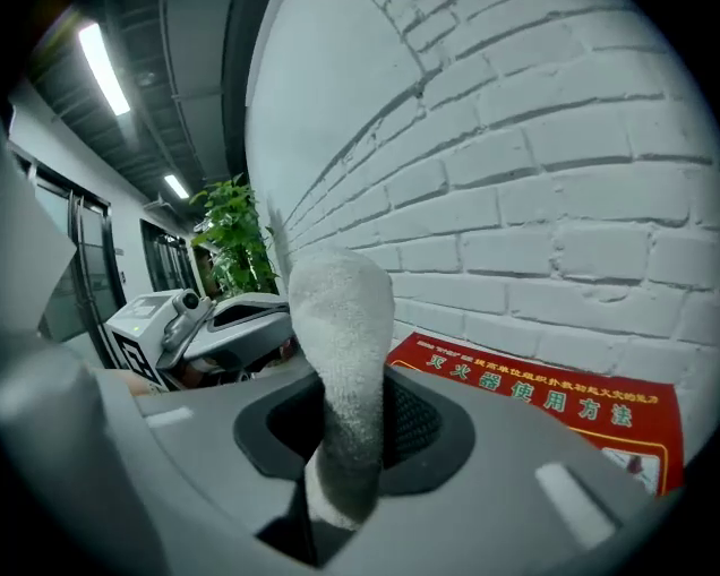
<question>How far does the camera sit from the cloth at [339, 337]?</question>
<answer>approx. 3.2 in</answer>
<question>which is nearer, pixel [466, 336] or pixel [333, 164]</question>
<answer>pixel [466, 336]</answer>
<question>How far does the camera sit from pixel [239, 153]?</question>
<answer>approx. 89.8 in</answer>
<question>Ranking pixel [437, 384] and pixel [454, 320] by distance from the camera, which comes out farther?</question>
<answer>pixel [454, 320]</answer>
